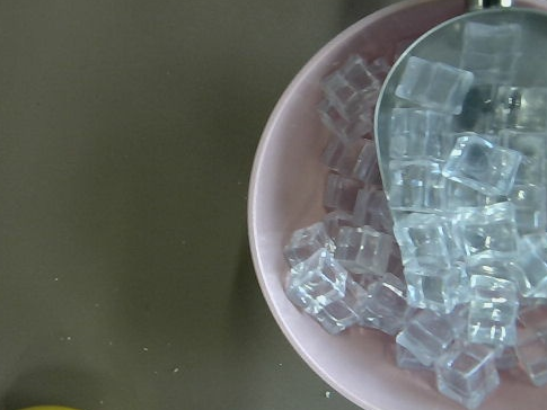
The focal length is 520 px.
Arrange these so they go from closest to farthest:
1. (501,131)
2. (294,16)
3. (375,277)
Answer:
1. (501,131)
2. (375,277)
3. (294,16)

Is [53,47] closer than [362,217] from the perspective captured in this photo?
No

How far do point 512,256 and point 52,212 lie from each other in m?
0.28

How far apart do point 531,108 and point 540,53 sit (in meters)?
0.03

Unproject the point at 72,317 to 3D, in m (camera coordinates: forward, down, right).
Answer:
(0.350, 0.076, -0.135)

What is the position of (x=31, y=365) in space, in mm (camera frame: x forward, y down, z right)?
(353, 109, -165)

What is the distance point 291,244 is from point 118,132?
0.14 metres

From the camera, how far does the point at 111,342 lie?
351 millimetres

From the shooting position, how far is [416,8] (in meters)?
0.24

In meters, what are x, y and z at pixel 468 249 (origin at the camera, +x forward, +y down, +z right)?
(0.250, 0.021, 0.092)

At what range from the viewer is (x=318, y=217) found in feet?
1.06

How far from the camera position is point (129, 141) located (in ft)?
1.12

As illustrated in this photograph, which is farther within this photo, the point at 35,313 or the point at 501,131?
the point at 35,313

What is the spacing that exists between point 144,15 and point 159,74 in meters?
0.04

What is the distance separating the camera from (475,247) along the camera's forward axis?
0.818 feet

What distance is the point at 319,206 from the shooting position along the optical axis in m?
0.32

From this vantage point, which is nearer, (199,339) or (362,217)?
(362,217)

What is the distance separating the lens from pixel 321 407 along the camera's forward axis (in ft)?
1.15

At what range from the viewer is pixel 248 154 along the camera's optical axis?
34.1cm

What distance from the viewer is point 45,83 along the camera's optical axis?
1.115ft

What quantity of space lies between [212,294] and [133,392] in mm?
86

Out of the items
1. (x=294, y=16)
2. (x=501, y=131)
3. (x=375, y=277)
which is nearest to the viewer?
(x=501, y=131)

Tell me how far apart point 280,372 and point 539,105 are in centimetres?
22.4
